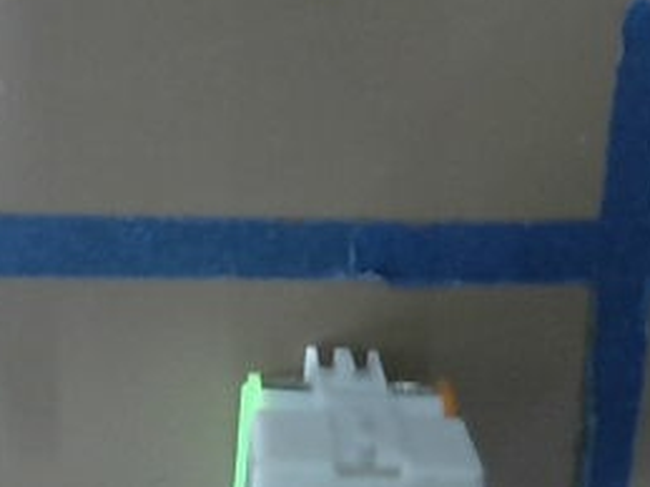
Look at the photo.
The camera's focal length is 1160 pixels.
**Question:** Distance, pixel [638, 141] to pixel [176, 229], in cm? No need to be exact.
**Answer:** 7 cm.

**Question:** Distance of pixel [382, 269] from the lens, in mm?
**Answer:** 179 mm.

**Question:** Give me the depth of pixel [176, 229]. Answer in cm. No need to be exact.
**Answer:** 17 cm.

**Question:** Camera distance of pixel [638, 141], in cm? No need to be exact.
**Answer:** 18 cm.

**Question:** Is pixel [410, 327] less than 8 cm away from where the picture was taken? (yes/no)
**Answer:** No.

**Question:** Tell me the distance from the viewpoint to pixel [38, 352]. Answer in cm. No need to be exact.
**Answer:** 18 cm.

